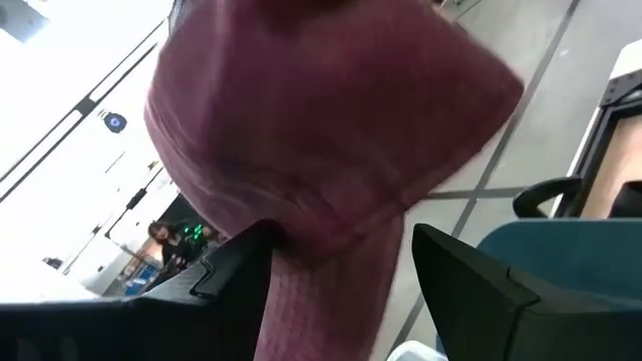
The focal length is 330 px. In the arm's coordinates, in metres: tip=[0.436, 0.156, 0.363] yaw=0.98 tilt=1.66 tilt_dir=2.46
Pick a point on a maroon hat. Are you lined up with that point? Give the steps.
Maroon hat: pixel (328, 100)
Where the gripper would land if lowered straight down: (353, 239)
Error right in the image: about 0.027 m (as if seen from straight overhead; perspective puts the point's pixel left of the landing spot)
Error up in the image: about -0.010 m (as if seen from straight overhead; perspective puts the point's pixel above the landing spot)
Image right, in the arm's axes = (cos(yaw), sin(yaw)) = (cos(0.98), sin(0.98)) = (0.557, 0.830)
Image up, in the arm's axes = (-sin(yaw), cos(yaw)) = (-0.830, 0.557)
Move = error right * image right + error up * image up = 0.027 * (0.557, 0.830) + (-0.010) * (-0.830, 0.557) = (0.023, 0.017) m
New position = tip + move = (0.436, 0.156) + (0.023, 0.017) = (0.459, 0.173) m
Distance to move = sqrt(0.023^2 + 0.017^2) = 0.029 m
Lined up (within 0.02 m)? 0.029 >= 0.02, so no
